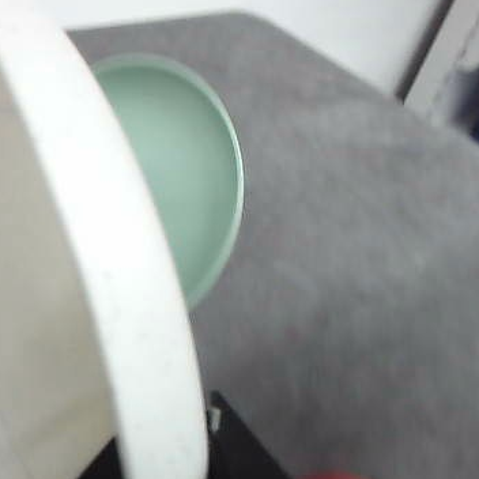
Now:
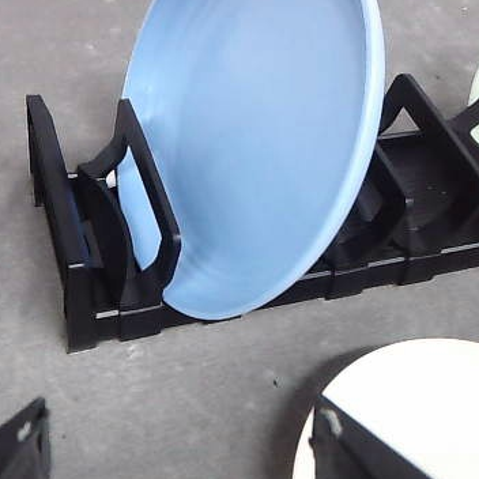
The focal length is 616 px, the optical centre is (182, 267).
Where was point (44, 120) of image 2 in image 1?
out of view
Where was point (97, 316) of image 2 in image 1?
out of view
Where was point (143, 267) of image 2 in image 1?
out of view
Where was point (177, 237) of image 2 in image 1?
out of view
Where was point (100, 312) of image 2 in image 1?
out of view
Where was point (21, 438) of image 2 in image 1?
on the gripper
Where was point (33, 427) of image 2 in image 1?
on the gripper
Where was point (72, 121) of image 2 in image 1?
out of view
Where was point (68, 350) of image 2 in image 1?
out of view
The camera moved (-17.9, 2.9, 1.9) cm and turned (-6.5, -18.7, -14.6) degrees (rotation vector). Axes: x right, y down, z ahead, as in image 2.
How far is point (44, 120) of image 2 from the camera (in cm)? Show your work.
In image 1: out of view, so can't triangulate
Depth ≈ 33.8 cm
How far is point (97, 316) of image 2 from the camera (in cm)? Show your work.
In image 1: out of view, so can't triangulate
Depth ≈ 33.3 cm
